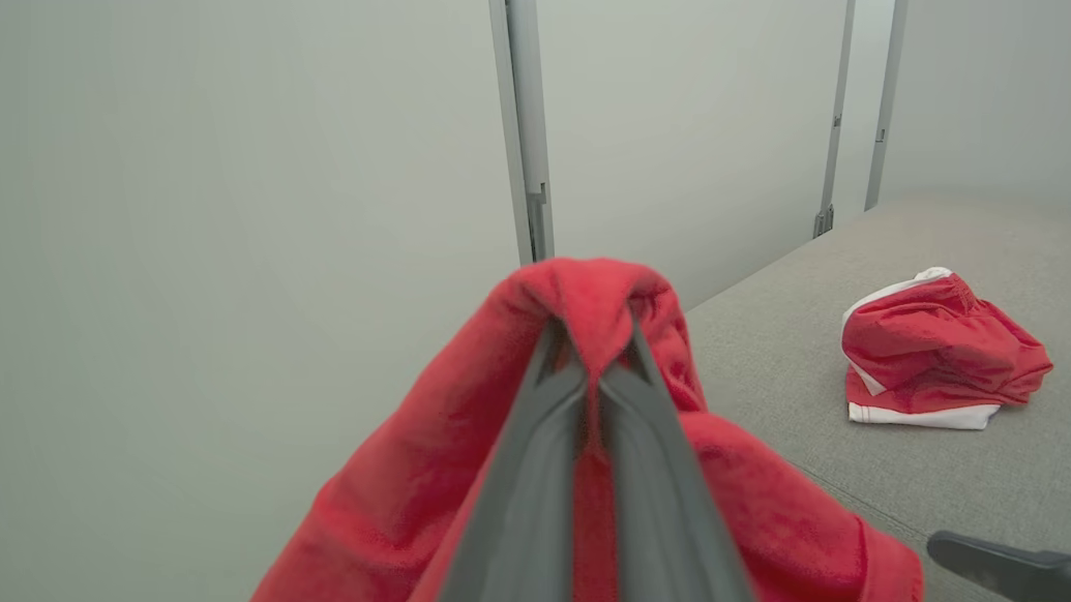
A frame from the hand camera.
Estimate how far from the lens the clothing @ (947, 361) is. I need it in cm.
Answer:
around 45.7 centimeters
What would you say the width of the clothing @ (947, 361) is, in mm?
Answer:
around 184 millimeters
